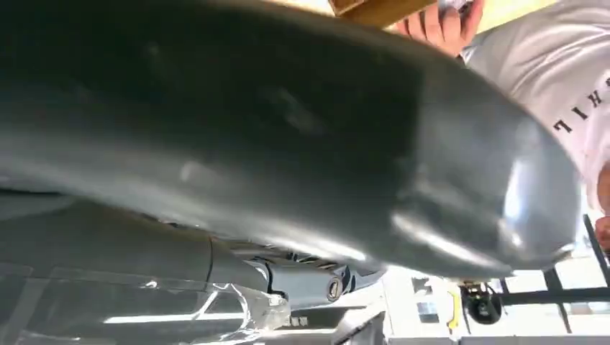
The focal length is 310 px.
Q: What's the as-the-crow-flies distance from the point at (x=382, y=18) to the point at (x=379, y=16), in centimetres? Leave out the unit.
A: 0.4
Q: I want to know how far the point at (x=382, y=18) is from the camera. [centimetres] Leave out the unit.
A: 29.5
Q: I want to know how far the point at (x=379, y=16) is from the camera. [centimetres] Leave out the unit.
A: 29.6
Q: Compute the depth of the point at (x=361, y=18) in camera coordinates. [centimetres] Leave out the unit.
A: 30.6
